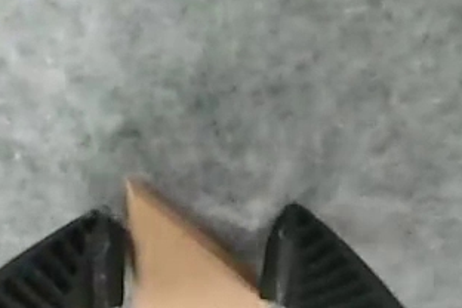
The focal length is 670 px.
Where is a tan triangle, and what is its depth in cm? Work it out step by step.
Position in the image: (184, 307)
Endpoints: (133, 299), (258, 292)
Apparent size = √((258 - 133)² + (299 - 292)²) = 125 px
Actual size ≈ 2.2 cm
Depth = focal length · actual size / apparent size = 670 · 2.2 / 125 = 11.8 cm
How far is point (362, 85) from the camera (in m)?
0.107
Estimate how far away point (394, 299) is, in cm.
9.7
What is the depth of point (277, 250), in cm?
11.0
